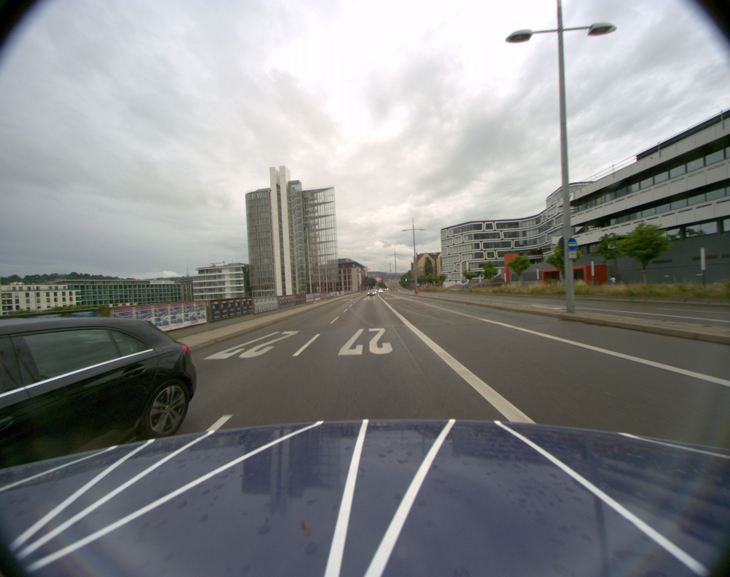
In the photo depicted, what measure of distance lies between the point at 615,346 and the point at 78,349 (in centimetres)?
1063

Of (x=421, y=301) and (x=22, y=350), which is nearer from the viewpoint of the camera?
(x=22, y=350)

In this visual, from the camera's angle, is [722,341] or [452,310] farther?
[452,310]

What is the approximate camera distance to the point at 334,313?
60.2ft

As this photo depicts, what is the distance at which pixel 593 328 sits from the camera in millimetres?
9357

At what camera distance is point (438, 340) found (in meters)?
8.83

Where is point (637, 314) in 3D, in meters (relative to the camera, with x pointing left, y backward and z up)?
(-14.82, -14.01, -1.28)

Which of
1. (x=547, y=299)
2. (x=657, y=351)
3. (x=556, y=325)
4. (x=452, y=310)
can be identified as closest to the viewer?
(x=657, y=351)

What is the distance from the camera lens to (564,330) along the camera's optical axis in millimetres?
9661

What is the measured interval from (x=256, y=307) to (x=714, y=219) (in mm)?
49684

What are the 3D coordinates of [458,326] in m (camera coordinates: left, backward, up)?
(-4.21, -11.68, -1.62)

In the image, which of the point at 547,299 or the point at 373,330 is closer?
the point at 373,330

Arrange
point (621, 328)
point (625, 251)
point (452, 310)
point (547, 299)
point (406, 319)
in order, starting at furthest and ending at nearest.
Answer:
point (547, 299)
point (625, 251)
point (452, 310)
point (406, 319)
point (621, 328)

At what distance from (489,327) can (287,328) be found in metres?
9.11

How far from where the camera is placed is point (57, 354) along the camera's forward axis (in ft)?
6.78

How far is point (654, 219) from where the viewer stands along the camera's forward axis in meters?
35.5

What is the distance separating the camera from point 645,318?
1214 centimetres

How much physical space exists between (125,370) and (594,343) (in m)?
10.5

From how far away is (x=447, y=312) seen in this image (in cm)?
1868

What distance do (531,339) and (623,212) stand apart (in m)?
48.3

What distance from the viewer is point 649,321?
11.3 meters

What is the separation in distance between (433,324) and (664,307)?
16809 mm

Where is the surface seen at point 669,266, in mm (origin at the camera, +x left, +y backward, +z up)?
(-41791, -35418, 3362)
